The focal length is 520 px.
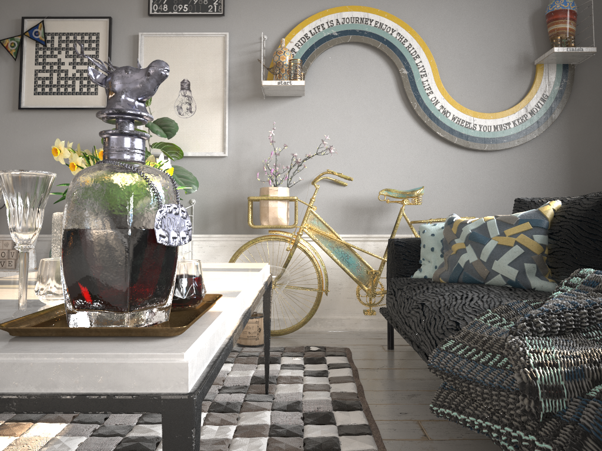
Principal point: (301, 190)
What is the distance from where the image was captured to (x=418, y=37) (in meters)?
3.33

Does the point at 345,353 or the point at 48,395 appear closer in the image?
the point at 48,395

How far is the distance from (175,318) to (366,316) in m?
2.60

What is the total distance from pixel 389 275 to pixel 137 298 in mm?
2129

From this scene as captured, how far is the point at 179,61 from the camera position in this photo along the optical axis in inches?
132

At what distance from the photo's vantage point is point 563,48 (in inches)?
122

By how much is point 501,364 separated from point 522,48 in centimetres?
283

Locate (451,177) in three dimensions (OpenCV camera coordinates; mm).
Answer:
(960, -82, 3310)

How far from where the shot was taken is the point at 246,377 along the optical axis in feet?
7.09

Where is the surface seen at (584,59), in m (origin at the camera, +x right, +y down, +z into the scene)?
(1.83, -0.84, 3.36)

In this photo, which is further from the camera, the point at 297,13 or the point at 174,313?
the point at 297,13

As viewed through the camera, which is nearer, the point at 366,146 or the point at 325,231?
the point at 325,231

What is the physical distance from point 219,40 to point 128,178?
2.84 meters

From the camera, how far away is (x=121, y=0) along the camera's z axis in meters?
3.40

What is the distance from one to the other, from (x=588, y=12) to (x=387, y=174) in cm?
169

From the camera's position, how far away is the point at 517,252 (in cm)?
200

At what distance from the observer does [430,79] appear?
131 inches

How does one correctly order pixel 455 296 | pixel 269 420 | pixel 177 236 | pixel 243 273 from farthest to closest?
1. pixel 455 296
2. pixel 269 420
3. pixel 243 273
4. pixel 177 236

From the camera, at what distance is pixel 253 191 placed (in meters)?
3.31

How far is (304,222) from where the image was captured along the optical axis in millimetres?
3088

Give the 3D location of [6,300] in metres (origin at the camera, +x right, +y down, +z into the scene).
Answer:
(-0.57, 0.21, 1.00)

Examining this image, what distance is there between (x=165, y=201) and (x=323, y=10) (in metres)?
2.93

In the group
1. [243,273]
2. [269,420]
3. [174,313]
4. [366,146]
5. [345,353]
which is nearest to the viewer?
[174,313]
